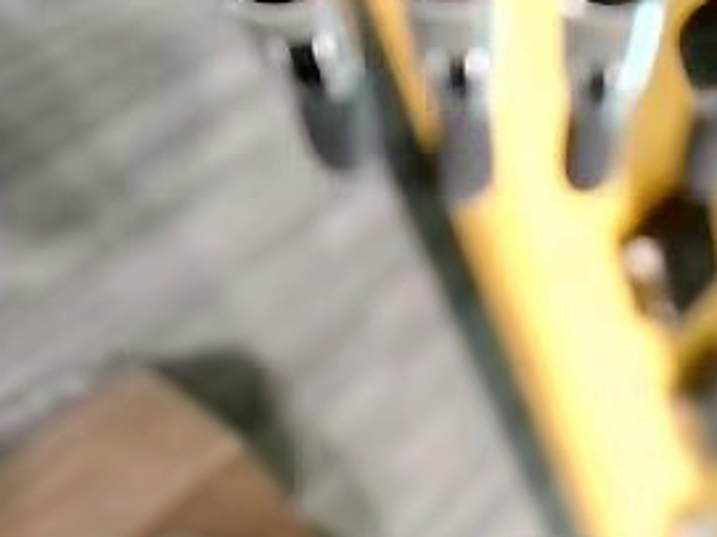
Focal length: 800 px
* **depth at the spot at pixel (9, 27) (inches):** 24
* **range to the spot at pixel (604, 495) (inches):** 31
* **camera range to the spot at pixel (673, 279) (inches):** 28
* **deeper object, the spot at pixel (144, 35) vs the spot at pixel (419, 384):** spot at pixel (419, 384)
* **distance from camera to the spot at pixel (30, 509) (inches):** 23
* **the spot at pixel (665, 527) z distance from camera (inches):** 34
* **Euclidean distance the spot at pixel (419, 384) to the spot at pixel (30, 509) (inches):** 18
